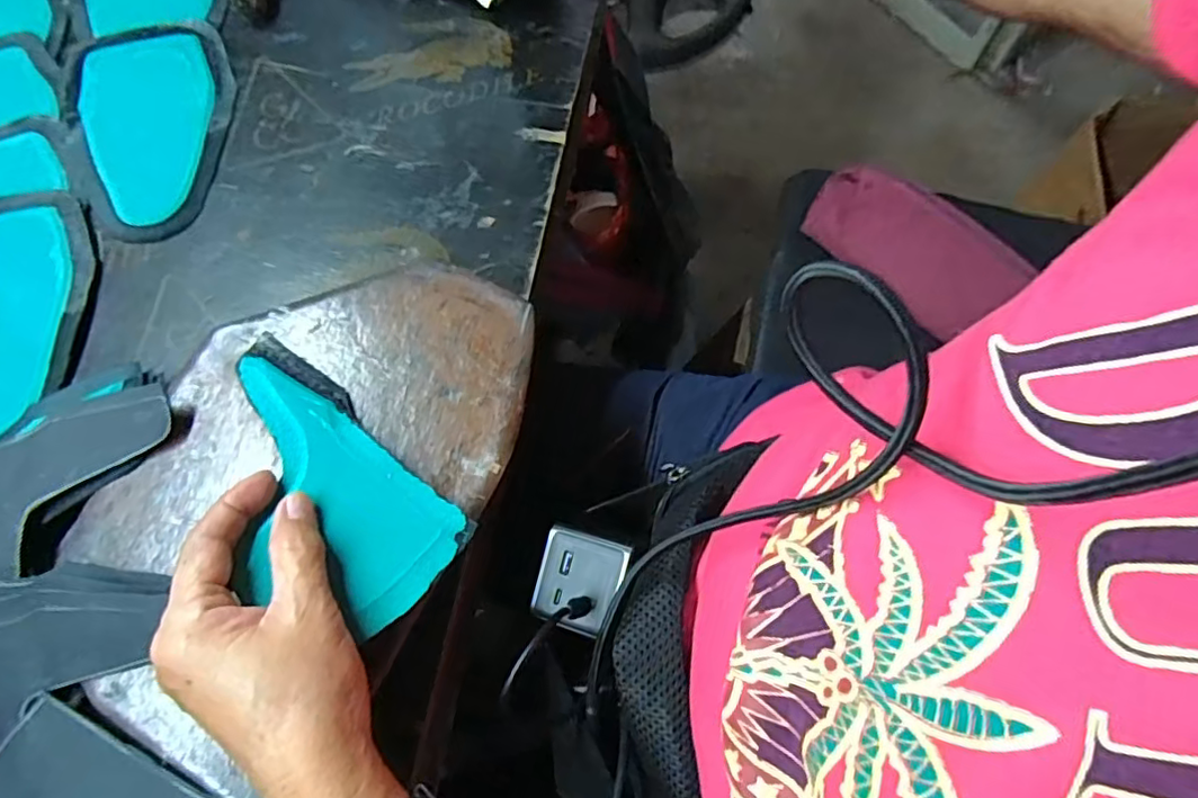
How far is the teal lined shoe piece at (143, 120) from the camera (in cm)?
41.3
